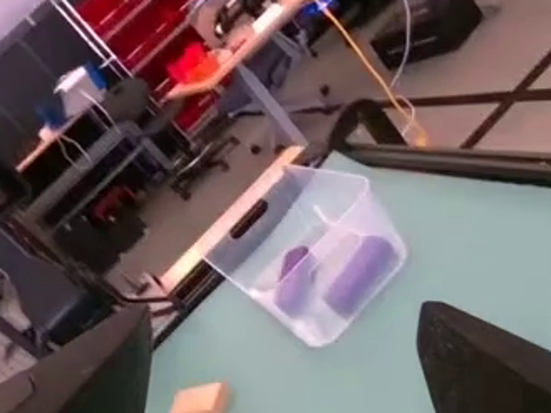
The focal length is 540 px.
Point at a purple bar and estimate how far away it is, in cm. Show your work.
Position in the image: (374, 260)
Edge pixels: (331, 308), (387, 242)
Apparent size = sqrt((387 - 331)^2 + (308 - 242)^2) = 87 px
Actual size ≈ 7.3 cm
Depth = focal length * actual size / apparent size = 540 * 7.3 / 87 = 45.3 cm
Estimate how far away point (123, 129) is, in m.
3.81
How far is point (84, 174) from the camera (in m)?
3.87
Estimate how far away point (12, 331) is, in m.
2.58
